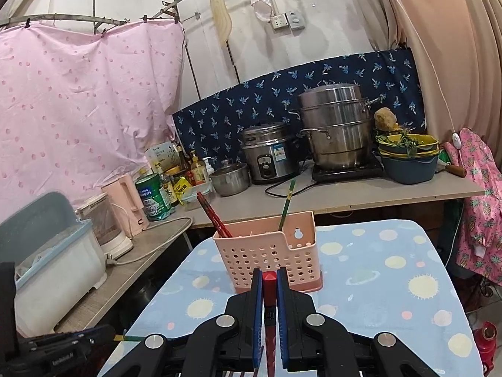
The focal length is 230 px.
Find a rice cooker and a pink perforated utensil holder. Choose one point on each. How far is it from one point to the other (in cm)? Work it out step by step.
Rice cooker: at (269, 150), depth ≈ 95.2 cm
Pink perforated utensil holder: at (254, 245), depth ≈ 39.9 cm
Difference in the image plane ≈ 34.1 cm
Depth difference = 95.2 - 39.9 = 55.3 cm
Distance = sqrt(difference in the image plane^2 + depth difference^2) = sqrt(34.1^2 + 55.3^2) = 65.0 cm
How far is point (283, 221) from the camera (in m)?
0.432
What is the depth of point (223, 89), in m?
1.222
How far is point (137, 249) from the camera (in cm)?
68.6
